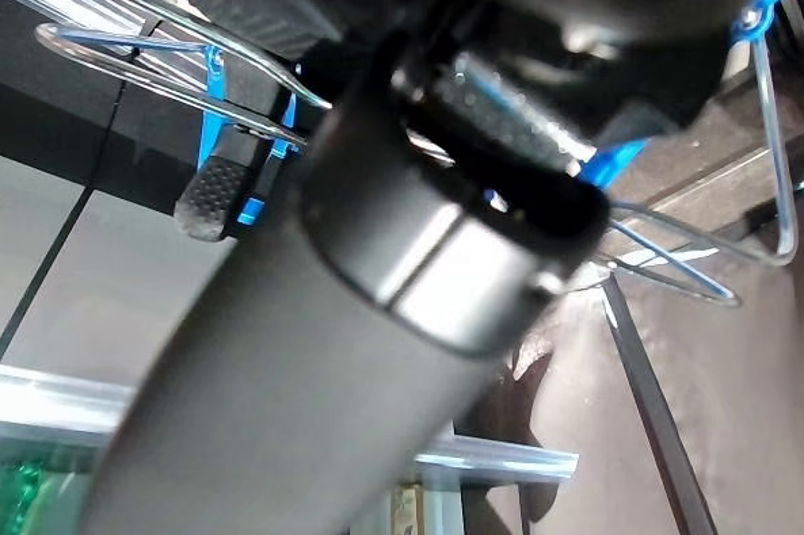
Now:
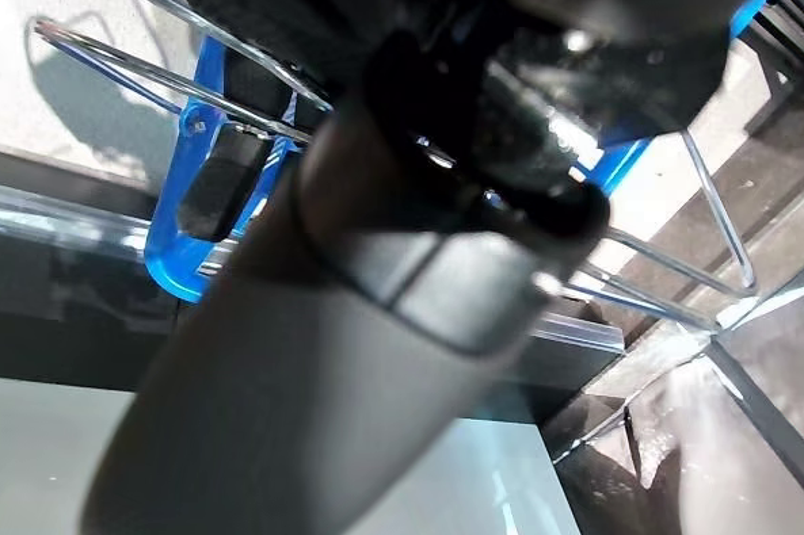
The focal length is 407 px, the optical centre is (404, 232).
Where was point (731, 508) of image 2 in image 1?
[575, 406]
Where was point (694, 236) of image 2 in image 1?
[630, 181]
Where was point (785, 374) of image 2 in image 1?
[657, 314]
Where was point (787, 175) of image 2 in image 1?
[730, 143]
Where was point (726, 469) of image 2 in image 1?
[582, 377]
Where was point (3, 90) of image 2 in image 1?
out of view
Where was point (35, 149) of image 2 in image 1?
out of view
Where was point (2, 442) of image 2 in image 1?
out of view
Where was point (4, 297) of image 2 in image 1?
out of view
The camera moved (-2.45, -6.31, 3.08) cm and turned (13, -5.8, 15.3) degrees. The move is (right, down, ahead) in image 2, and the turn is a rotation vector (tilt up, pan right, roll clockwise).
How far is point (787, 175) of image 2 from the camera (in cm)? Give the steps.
Same point in image 1: (730, 143)
Lens distortion: small
Corrected for the turn = (730, 143) rotated by (-13, 5.8, -15.3) degrees = (759, 141)
Shift in y = 141 - 175 = -34 px
Pixels from centre = 141 - 232 = -91 px
Depth = (focal length * move down - pixels from centre * move ahead) / shift = (407 * (-6.31) - (-91) * 3.08) / (-34) = (-2568.17 - (-280.28)) / (-34) = -2287.89 / (-34) = 67.3 cm
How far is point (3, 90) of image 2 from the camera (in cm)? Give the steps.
Same point in image 1: out of view, so can't triangulate
Estimated depth ~ 52.0 cm
